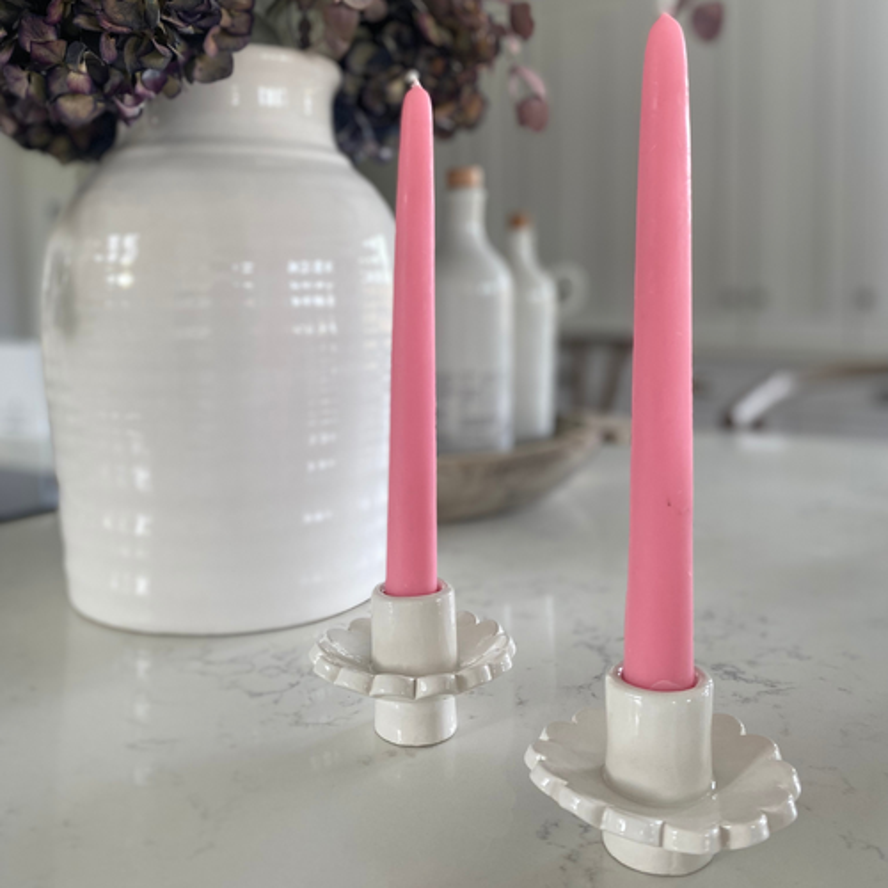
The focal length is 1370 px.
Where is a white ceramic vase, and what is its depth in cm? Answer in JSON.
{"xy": [224, 361], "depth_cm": 72.6}
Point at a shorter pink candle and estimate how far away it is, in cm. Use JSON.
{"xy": [414, 364], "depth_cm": 57.9}
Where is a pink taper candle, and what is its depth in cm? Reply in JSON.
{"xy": [661, 382], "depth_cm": 49.6}
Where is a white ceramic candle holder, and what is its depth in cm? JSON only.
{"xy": [666, 777], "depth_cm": 51.4}
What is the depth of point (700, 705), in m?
0.515
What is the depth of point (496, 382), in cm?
110.7
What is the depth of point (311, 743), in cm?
63.4
